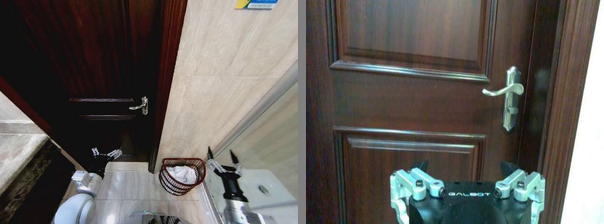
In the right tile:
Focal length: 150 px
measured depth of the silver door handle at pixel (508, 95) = 0.49 m
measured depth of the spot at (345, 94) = 0.47 m
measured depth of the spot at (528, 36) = 0.48 m
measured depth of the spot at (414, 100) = 0.49 m
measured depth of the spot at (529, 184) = 0.14 m
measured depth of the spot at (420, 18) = 0.46 m
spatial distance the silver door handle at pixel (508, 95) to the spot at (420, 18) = 0.33 m
